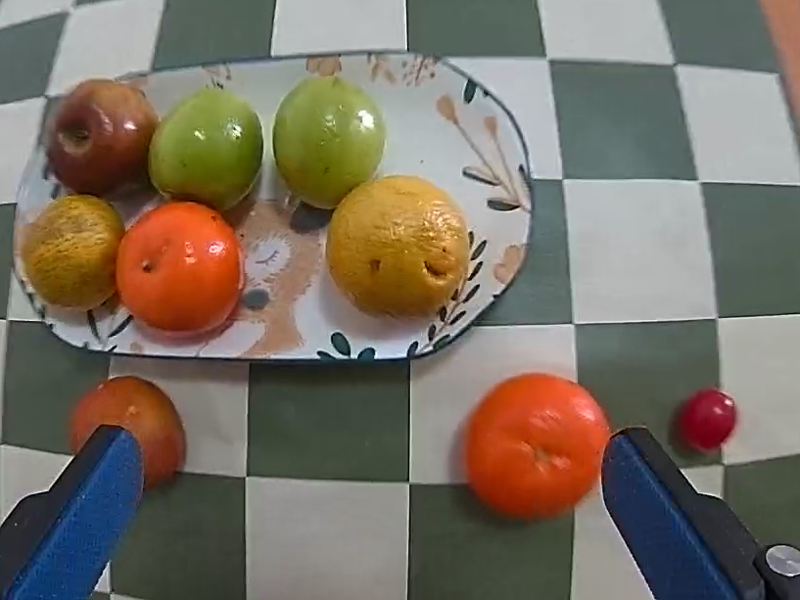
Q: For my lab report, what is the width of the yellow fruit near (399, 238), in centimeters? Roughly is fine.
A: ~6 cm
Q: I want to know how far the yellow fruit near (399, 238) is from the bright orange near (540, 432). (in centimeters) Roughly is fine.
A: ~9 cm
